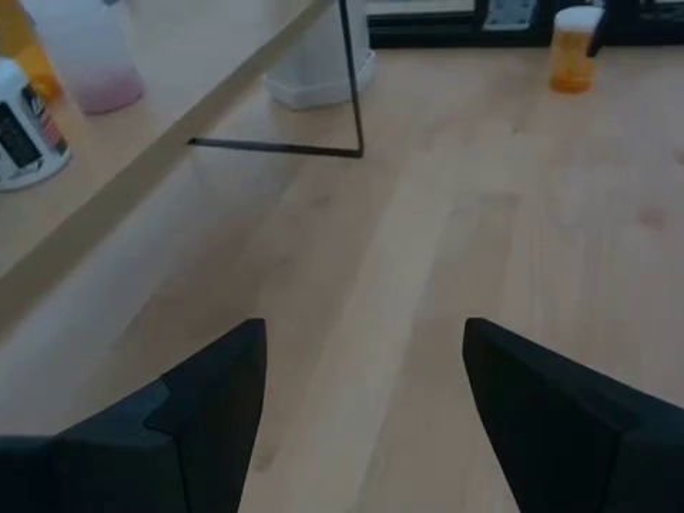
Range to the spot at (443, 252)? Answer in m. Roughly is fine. 0.32 metres.
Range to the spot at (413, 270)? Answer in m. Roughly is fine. 0.32 metres.
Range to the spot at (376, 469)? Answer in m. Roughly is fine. 0.22 metres.
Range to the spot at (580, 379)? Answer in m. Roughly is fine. 0.07 metres.
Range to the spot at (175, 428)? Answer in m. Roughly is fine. 0.06 metres.
